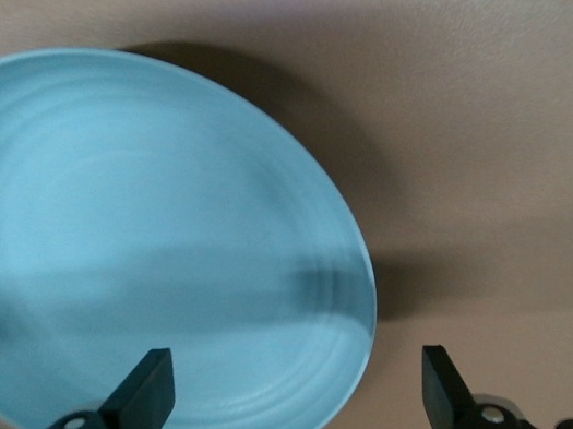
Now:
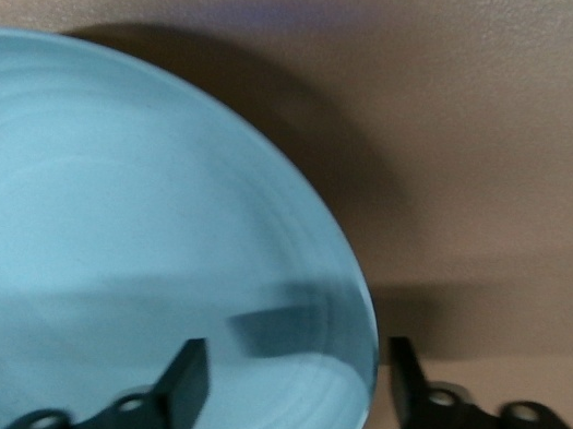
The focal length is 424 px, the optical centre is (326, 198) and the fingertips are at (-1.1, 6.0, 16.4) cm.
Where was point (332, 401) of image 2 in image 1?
[337, 355]
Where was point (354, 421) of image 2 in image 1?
[355, 370]
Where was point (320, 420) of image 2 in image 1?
[326, 372]
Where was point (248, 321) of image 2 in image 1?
[263, 289]
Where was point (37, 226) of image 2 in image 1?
[85, 212]
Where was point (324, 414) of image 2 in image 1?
[330, 365]
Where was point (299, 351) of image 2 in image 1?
[308, 314]
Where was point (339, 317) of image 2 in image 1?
[344, 283]
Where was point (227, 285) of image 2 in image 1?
[247, 258]
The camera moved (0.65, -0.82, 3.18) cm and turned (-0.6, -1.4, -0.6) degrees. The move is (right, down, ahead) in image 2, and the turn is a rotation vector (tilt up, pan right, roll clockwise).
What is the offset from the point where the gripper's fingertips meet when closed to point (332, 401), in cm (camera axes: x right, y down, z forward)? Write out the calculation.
In image 1: (337, 355)
Lens distortion: small
With the camera's turn undone = (337, 355) rotated by (0.6, 1.4, 0.6) degrees = (346, 350)
Parallax in y = 350 - 401 = -51 px
Pixels from centre = 350 - 198 = 152 px
Depth = (focal length * move down - pixels from centre * move ahead) / parallax = (424 * (-0.82) - 152 * 3.18) / (-51) = (-347.68 - 483.36) / (-51) = -831.04 / (-51) = 16.3 cm
Right of the camera = (x - centre x) * depth / focal length = (332 - 326) * 16.3 / 424 = 0.2 cm
Down from the camera = (y - centre y) * depth / focal length = (401 - 198) * 16.3 / 424 = 7.8 cm
From the fingertips = (right, down, depth) - fingertips = (0.2, 7.8, 16.3) - (-1.1, 6.0, 16.4) = (1.3, 1.8, -0.1) cm
Would the fingertips close on that exact spot? no
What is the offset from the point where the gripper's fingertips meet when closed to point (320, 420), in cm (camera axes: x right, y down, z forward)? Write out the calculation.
In image 1: (326, 372)
Lens distortion: small
With the camera's turn undone = (326, 372) rotated by (0.6, 1.4, 0.6) degrees = (335, 367)
Parallax in y = 367 - 420 = -53 px
Pixels from centre = 367 - 198 = 169 px
Depth = (focal length * move down - pixels from centre * move ahead) / parallax = (424 * (-0.82) - 169 * 3.18) / (-53) = (-347.68 - 537.42) / (-53) = -885.1 / (-53) = 16.7 cm
Right of the camera ≈ -0.3 cm
Down from the camera ≈ 8.9 cm
From the fingertips = (right, down, depth) - fingertips = (-0.3, 8.9, 16.7) - (-1.1, 6.0, 16.4) = (0.8, 2.9, 0.3) cm
Would the fingertips close on that exact spot? no
